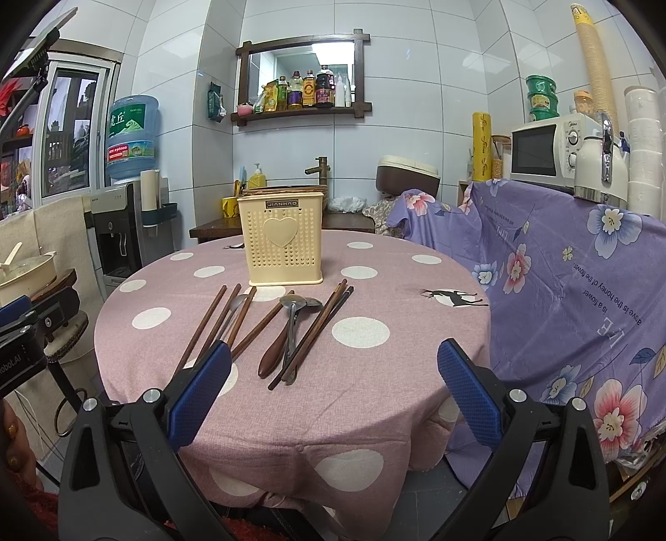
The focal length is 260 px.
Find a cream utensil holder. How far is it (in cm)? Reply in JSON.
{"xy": [281, 224], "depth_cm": 40.4}
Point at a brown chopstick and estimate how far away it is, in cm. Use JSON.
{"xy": [223, 290], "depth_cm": 41.2}
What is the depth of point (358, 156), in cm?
125.6
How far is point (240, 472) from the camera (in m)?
0.152
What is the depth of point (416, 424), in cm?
19.5
